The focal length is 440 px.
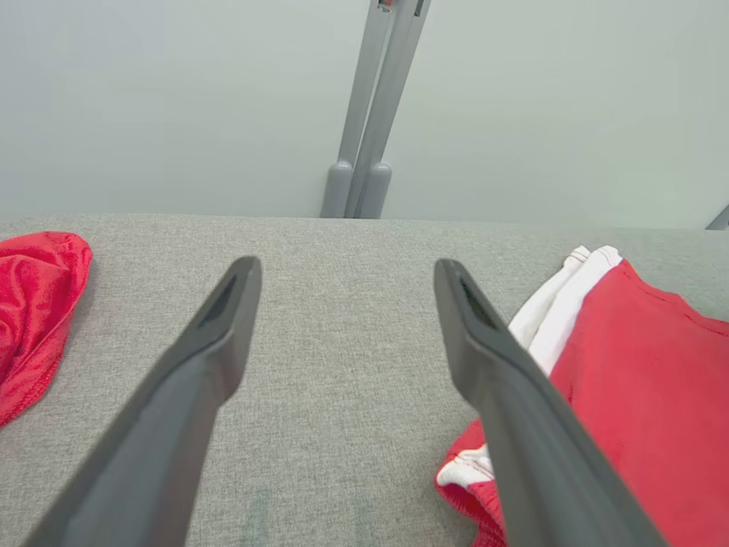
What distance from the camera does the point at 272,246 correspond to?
1.125ft

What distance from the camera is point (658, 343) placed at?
0.332 metres

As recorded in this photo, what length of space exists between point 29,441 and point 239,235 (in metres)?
0.194

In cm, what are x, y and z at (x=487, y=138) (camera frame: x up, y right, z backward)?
(22.6, 20.4, -72.0)

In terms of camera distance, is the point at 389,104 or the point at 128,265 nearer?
the point at 128,265

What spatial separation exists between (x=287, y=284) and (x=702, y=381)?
30.2cm

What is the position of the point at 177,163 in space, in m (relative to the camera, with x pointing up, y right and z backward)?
(0.163, -0.276, -0.610)

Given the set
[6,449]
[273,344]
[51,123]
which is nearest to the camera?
[6,449]

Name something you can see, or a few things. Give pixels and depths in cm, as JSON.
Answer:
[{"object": "pale wall", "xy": [78, 77], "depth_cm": 48.7}, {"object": "grey upright post", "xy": [398, 77], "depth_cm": 60.5}]

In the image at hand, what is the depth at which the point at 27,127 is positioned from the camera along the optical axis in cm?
51.3

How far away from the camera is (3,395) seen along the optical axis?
203 mm

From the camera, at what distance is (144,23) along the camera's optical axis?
0.467 meters

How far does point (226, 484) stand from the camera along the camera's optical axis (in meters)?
0.212

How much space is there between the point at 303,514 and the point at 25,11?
57.4 centimetres

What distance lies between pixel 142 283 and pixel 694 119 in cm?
96.7

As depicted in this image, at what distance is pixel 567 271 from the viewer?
39.2 cm

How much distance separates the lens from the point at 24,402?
0.210 m

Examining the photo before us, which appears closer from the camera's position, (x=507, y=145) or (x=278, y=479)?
(x=278, y=479)
